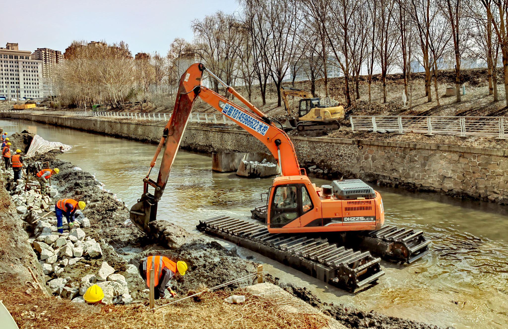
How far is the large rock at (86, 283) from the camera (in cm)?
640.6
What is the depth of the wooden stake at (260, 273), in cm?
645.3
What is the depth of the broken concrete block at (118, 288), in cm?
639.5
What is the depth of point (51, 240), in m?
8.203
